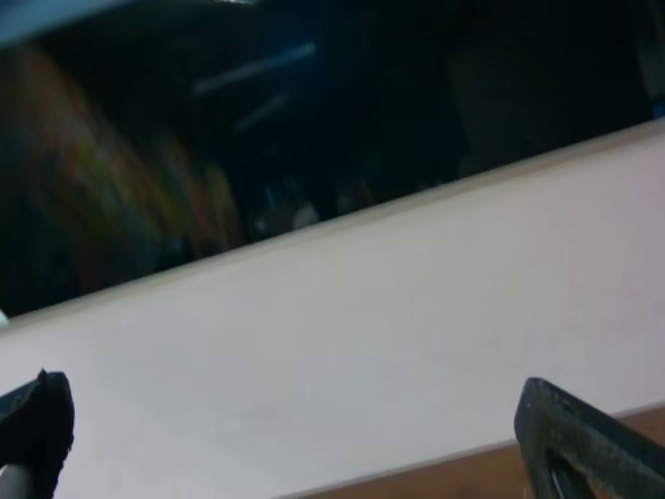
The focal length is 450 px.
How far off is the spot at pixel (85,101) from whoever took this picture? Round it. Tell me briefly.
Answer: It's roughly 28 inches from the lens.
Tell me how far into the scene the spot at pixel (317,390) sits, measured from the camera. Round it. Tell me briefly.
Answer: Its depth is about 26 inches.
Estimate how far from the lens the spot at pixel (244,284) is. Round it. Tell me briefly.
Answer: Approximately 26 inches.
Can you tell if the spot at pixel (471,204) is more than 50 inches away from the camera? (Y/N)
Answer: N.
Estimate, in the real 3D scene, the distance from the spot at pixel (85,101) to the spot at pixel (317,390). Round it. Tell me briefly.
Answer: Estimated: 24 inches.
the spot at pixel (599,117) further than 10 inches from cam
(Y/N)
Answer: Y.
